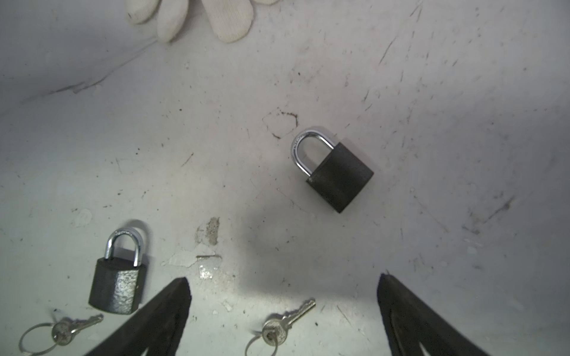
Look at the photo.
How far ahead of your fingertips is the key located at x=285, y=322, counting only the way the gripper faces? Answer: Around 1.3 cm forward.
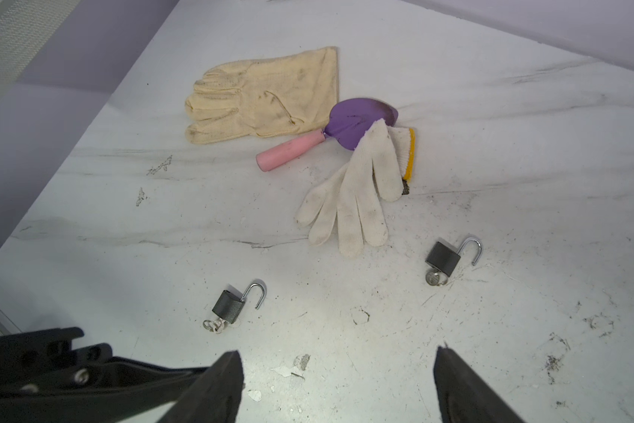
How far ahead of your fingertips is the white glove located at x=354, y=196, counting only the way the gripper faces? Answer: Around 24.8 cm forward.
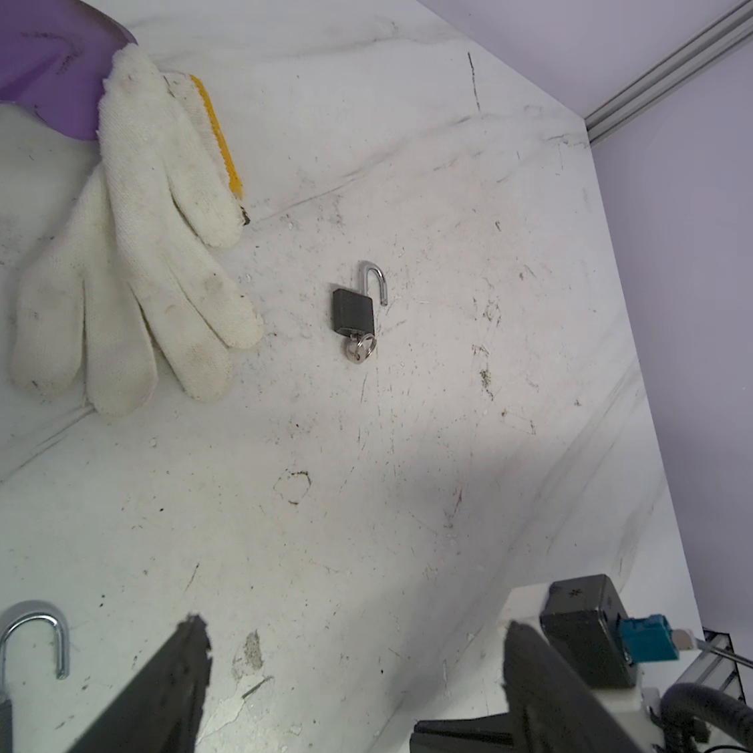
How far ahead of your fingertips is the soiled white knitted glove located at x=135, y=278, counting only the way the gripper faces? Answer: Around 16.6 cm forward.
